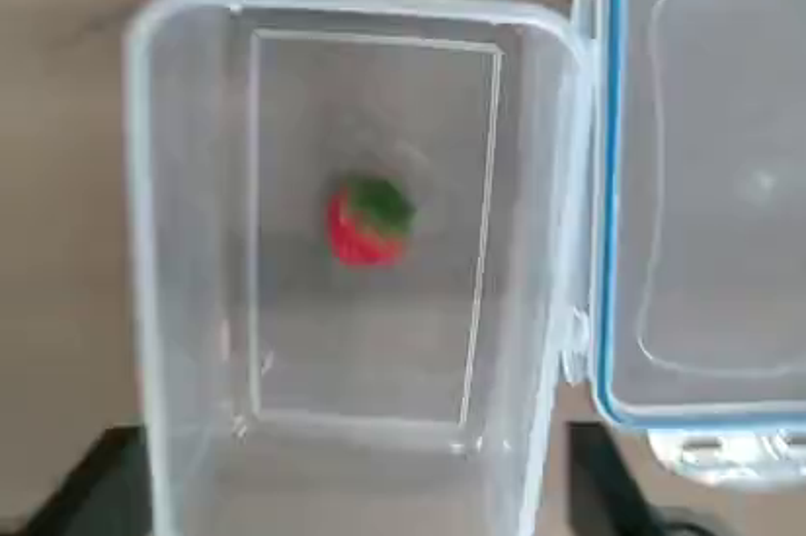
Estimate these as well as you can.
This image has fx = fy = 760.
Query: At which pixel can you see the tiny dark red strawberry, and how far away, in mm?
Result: (365, 219), 279 mm
